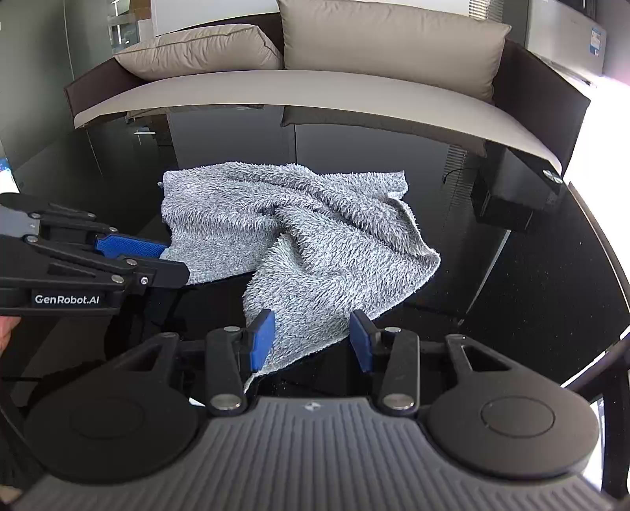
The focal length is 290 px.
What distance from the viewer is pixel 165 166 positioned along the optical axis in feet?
1.107

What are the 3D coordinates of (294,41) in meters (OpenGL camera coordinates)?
(-0.077, 0.893, -1.022)

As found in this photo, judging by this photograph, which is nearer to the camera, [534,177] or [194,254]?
[194,254]

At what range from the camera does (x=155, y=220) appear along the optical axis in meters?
0.250

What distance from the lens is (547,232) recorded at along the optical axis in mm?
234

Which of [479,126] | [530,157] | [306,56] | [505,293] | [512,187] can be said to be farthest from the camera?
[306,56]

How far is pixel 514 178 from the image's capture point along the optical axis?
316 millimetres

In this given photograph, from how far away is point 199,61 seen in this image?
3.522 ft

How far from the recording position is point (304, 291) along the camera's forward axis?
0.162 m

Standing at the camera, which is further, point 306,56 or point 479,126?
point 306,56

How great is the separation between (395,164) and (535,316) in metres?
0.226

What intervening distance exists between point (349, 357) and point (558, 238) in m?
0.263

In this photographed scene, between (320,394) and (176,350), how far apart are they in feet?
0.278

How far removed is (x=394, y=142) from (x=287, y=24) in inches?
41.44

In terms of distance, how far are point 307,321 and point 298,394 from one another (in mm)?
42

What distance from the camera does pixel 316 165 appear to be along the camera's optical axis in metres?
0.318

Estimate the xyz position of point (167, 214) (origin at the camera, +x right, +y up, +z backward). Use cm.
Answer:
(-12.4, 3.0, -22.8)

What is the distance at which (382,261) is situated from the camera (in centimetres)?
18.8

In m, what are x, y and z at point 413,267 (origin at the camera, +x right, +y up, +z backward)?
(0.068, -0.012, -0.187)

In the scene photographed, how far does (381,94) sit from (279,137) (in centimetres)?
52.5

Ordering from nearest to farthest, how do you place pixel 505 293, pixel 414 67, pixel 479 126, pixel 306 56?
pixel 505 293 < pixel 479 126 < pixel 414 67 < pixel 306 56

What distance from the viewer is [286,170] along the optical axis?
0.243 metres

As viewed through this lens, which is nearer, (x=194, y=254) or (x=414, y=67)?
(x=194, y=254)
